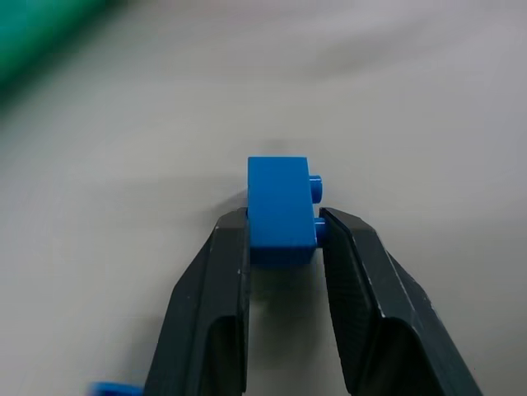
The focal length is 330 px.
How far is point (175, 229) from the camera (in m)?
0.113
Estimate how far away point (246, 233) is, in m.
0.078
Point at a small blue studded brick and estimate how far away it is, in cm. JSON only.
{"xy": [280, 211], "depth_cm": 9.1}
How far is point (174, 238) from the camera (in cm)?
11.2
